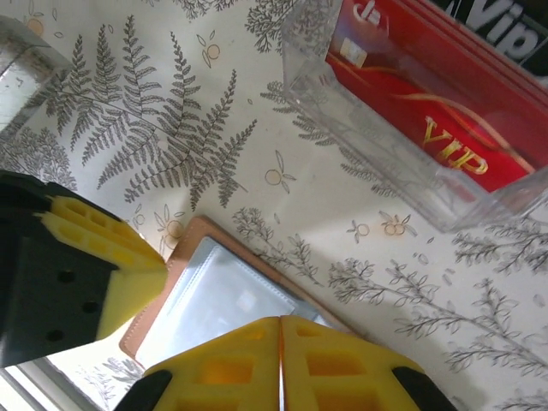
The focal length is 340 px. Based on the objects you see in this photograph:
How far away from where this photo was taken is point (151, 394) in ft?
0.184

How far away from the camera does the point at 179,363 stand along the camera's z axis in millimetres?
66

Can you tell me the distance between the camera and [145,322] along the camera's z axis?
0.200 meters

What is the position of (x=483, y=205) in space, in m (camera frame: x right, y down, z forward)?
(0.091, 0.000, 0.145)

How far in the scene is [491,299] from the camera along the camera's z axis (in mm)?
151

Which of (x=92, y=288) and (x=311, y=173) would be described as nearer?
(x=92, y=288)

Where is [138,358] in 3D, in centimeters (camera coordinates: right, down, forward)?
(-8.5, 9.4, 20.4)

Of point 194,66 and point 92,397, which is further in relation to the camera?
point 92,397

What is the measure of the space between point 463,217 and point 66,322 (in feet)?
0.576

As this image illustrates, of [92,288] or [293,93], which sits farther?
[293,93]

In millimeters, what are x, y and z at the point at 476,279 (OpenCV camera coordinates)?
(91, 34, 151)

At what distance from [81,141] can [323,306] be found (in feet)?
0.577

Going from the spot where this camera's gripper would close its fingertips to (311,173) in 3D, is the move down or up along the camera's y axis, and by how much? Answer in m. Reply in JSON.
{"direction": "up", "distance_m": 0.052}

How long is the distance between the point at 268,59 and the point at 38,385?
11.03 inches

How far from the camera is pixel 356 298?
0.168 meters

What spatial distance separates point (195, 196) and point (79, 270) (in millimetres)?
73

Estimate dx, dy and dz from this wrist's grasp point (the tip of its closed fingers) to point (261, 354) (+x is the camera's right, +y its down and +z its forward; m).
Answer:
(-0.004, -0.004, -0.024)

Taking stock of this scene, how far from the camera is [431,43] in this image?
4.06 inches

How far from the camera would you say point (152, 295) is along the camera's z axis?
165 millimetres

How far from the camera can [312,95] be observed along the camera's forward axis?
163mm

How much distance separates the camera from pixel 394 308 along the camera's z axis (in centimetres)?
16.4

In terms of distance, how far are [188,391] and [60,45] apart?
0.229 metres

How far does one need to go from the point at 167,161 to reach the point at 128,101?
0.043 meters

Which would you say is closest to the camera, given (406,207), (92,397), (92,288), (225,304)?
(92,288)

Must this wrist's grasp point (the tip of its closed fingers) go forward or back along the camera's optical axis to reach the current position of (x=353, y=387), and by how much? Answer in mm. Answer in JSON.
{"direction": "back", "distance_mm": 35}

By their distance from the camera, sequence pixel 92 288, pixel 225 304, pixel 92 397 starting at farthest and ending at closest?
pixel 92 397, pixel 225 304, pixel 92 288

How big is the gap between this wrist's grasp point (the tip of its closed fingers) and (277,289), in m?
0.077
